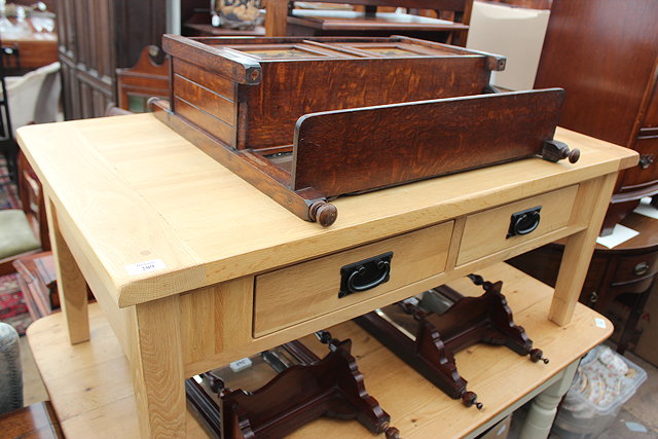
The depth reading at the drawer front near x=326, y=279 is 1.62m.
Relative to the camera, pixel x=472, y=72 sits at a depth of 2.04m.
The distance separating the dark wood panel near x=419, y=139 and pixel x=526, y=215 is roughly 0.39m.
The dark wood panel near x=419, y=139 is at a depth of 1.71m.
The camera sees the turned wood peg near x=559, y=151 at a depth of 1.94m.
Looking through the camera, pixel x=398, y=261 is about 1.73m away.
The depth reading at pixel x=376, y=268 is 1.70m.
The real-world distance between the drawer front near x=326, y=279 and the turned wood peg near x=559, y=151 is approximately 0.66m.
